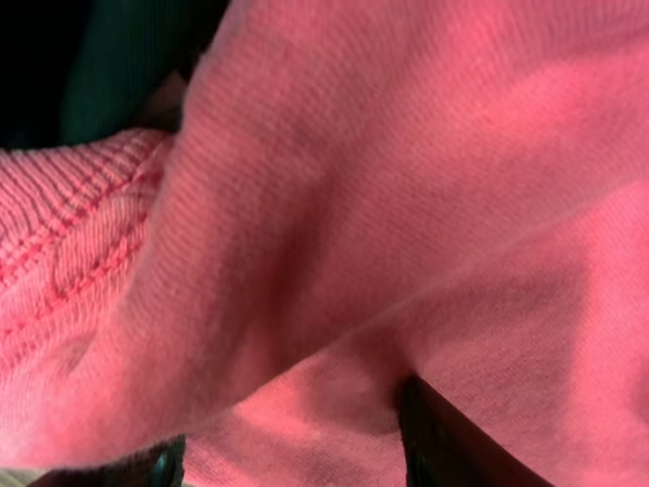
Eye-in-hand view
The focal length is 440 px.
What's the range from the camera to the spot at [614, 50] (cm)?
It's roughly 6.4 cm from the lens.
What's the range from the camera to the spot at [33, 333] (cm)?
It's roughly 5.8 cm from the lens.
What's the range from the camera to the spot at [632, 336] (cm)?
It's roughly 9.1 cm from the lens.
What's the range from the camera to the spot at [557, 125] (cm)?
It's roughly 6.5 cm from the lens.
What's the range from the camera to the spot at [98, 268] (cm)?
It's roughly 6.0 cm from the lens.
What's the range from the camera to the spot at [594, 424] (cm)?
It's roughly 9.8 cm from the lens.
